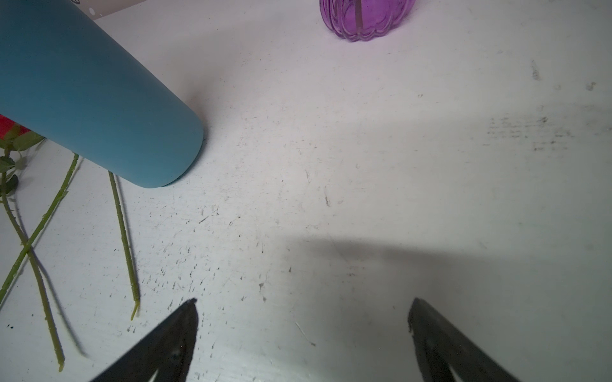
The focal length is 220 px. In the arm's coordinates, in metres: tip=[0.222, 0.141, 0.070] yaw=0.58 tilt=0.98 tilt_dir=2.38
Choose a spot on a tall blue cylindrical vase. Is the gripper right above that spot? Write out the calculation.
Tall blue cylindrical vase: at (77, 90)
Where the gripper would land: (331, 308)
Error right in the picture ≈ -0.150 m
Error up in the picture ≈ 0.127 m
Picture right, in the arm's axes = (cos(yaw), sin(yaw)) = (cos(0.58), sin(0.58)) = (0.836, 0.548)
Picture up, in the arm's axes = (-sin(yaw), cos(yaw)) = (-0.548, 0.836)
Move = error right · picture right + error up · picture up = -0.150 · (0.836, 0.548) + 0.127 · (-0.548, 0.836) = (-0.195, 0.024) m
Goal = tip + move = (0.222, 0.141) + (-0.195, 0.024) = (0.027, 0.165) m
Distance to move = √((-0.195)² + 0.024²) = 0.196 m
Lined up (within 0.02 m)? 0.196 ≥ 0.02, so no
